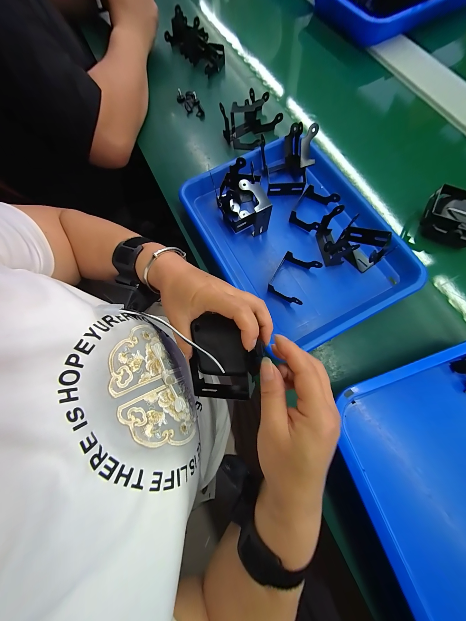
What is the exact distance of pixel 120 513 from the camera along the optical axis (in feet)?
0.52

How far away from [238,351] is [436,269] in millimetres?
375

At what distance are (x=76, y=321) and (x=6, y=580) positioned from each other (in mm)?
153

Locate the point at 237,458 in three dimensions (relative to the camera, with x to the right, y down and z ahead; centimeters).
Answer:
(0.5, 15.3, 22.1)

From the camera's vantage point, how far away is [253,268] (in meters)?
0.34

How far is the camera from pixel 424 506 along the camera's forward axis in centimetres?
24.6

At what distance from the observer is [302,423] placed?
161 millimetres

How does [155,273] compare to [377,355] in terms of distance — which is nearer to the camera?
[155,273]

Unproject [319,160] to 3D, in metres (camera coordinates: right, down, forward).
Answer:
(0.136, -0.236, 0.336)

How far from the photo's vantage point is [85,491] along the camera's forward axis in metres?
0.15

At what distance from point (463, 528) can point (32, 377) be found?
46.0 centimetres

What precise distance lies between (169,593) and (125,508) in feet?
0.22

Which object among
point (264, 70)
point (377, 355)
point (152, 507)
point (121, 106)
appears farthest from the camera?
point (264, 70)

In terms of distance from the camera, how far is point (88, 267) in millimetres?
271

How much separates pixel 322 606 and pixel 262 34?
6.991 ft

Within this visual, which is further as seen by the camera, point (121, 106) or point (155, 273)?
point (121, 106)

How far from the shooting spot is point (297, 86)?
111.9 centimetres

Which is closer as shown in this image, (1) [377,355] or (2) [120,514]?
(2) [120,514]

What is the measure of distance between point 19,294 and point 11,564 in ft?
0.54

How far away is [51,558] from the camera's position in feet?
0.40

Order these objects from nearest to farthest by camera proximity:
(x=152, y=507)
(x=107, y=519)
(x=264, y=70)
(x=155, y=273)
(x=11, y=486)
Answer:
(x=11, y=486), (x=107, y=519), (x=152, y=507), (x=155, y=273), (x=264, y=70)

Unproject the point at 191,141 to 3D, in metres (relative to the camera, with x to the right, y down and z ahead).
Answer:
(-0.083, -0.338, 0.427)

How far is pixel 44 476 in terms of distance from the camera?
0.14m
